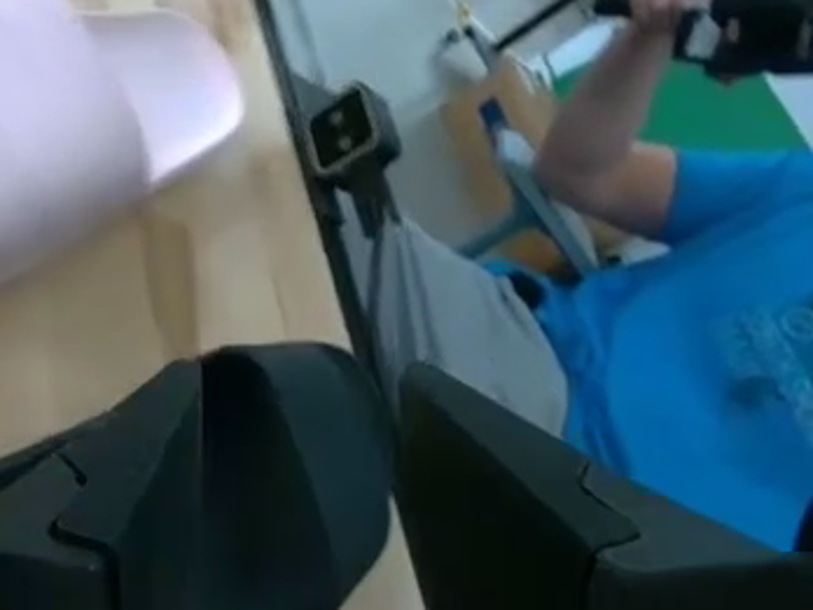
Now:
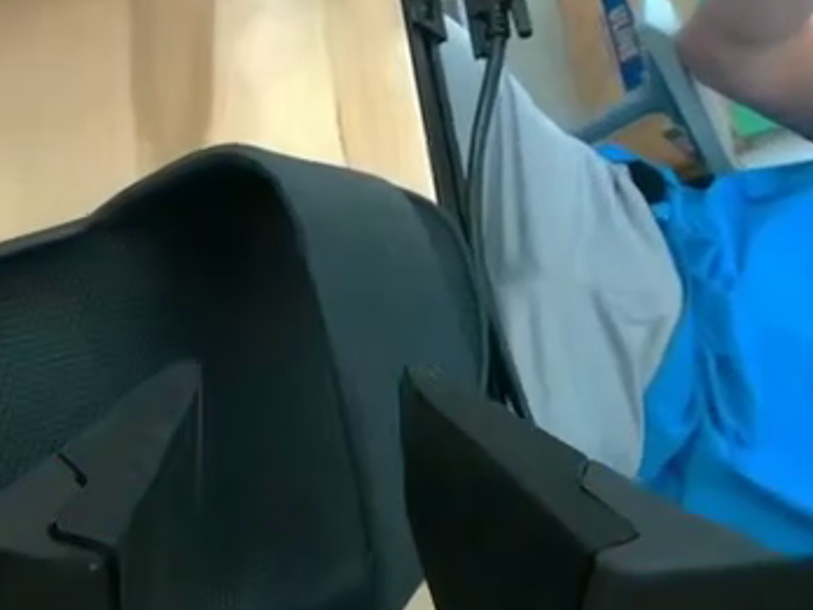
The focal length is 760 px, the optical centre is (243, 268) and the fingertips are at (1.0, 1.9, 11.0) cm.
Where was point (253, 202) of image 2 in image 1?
[245, 379]
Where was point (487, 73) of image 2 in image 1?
[374, 249]
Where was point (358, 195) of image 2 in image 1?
[305, 362]
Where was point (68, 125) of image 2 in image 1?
[117, 329]
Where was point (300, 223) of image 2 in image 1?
[271, 380]
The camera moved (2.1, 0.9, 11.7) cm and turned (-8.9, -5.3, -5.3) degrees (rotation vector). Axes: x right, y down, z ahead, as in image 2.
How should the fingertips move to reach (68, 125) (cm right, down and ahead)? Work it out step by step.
In image 1: (117, 329)
Lens distortion: small
Without the rotation = (117, 329) rotated by (8.9, 5.3, 5.3) degrees = (189, 202)
Parallax in x = 189 − 68 = 121 px
Pixels from centre = 189 − 243 = -54 px
Depth = (focal length × move right − pixels from centre × move ahead) / parallax = (760 × 2.1 − (-54) × 11.7) / 121 = (1596 − (-631.8)) / 121 = 2227.8 / 121 = 18.4 cm
Right of the camera = (x − centre x) × depth / focal length = (68 − 243) × 18.4 / 760 = -4.2 cm
Down from the camera = (y − centre y) × depth / focal length = (125 − 268) × 18.4 / 760 = -3.5 cm
From the fingertips = (right, down, depth) − fingertips = (-4.2, -3.5, 18.4) − (1.0, 1.9, 11.0) = (-5.2, -5.4, 7.4) cm
Would closing now pinch that exact spot? no
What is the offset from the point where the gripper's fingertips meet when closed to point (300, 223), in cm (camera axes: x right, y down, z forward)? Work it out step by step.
In image 1: (271, 380)
Lens distortion: small
Without the rotation = (271, 380) rotated by (8.9, 5.3, 5.3) degrees = (336, 267)
Parallax in y = 267 − 223 = 44 px
Pixels from centre = 267 − 268 = -1 px
Depth = (focal length × move down − pixels from centre × move ahead) / parallax = (760 × 0.9 − (-1) × 11.7) / 44 = (684 − (-11.7)) / 44 = 695.7 / 44 = 15.8 cm
Right of the camera = (x − centre x) × depth / focal length = (300 − 243) × 15.8 / 760 = 1.2 cm
Down from the camera = (y − centre y) × depth / focal length = (223 − 268) × 15.8 / 760 = -0.9 cm
From the fingertips = (right, down, depth) − fingertips = (1.2, -0.9, 15.8) − (1.0, 1.9, 11.0) = (0.2, -2.8, 4.8) cm
Would closing now pinch that exact spot? no
